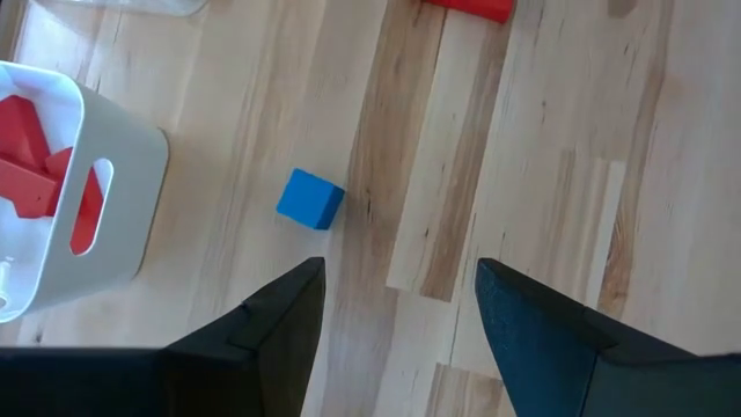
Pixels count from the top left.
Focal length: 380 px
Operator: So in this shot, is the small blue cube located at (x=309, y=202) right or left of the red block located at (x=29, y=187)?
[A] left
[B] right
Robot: [B]
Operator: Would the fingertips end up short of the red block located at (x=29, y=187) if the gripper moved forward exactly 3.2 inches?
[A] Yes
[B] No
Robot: [A]
